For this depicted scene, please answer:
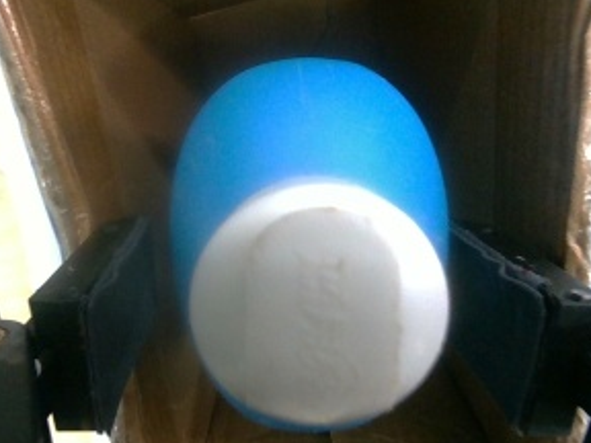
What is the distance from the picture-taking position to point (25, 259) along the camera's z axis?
274mm

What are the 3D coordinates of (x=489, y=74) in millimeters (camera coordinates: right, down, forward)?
(46, -35, 112)

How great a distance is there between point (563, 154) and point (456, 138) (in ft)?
0.162

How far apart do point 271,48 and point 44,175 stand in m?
0.168

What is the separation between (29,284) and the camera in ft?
0.912

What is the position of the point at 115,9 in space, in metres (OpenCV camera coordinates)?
(-0.051, -0.060, 0.122)

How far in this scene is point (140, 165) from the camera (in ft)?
0.416

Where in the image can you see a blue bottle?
(308, 189)

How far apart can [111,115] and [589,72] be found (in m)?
0.100

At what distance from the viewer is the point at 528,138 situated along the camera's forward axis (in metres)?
0.099

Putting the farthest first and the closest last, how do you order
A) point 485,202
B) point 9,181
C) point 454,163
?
point 9,181 → point 454,163 → point 485,202

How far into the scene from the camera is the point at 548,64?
8.8 centimetres

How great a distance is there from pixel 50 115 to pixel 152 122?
0.063 m

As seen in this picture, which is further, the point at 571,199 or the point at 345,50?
the point at 345,50

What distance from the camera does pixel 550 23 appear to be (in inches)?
3.37

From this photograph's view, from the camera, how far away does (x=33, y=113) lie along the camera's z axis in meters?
0.078

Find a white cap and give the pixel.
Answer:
(319, 300)

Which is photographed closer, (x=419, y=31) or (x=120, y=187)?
(x=120, y=187)

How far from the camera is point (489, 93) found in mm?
113
